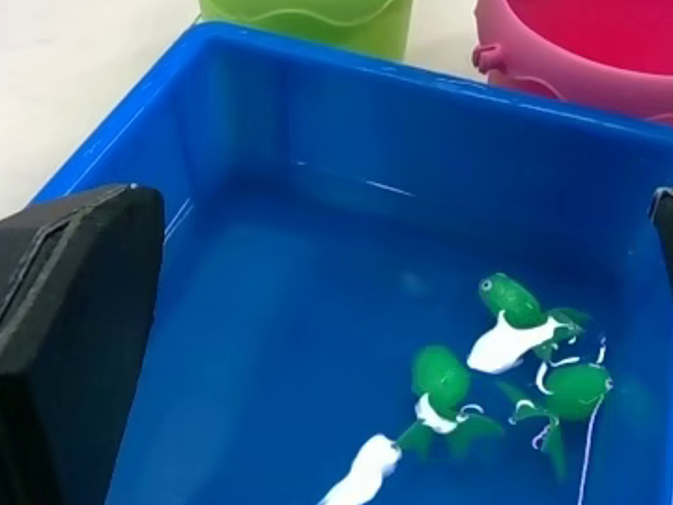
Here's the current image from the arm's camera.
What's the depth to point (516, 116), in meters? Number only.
0.250
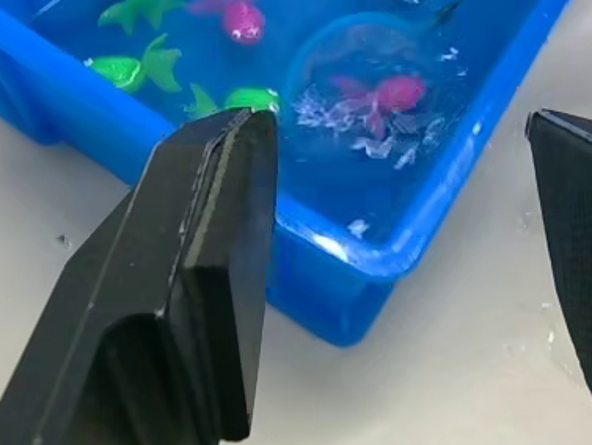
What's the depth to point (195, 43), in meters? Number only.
0.250
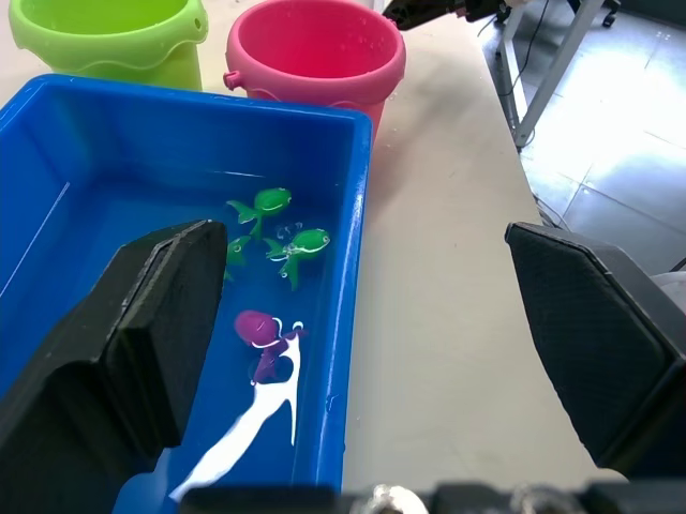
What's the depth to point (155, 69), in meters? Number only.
0.256
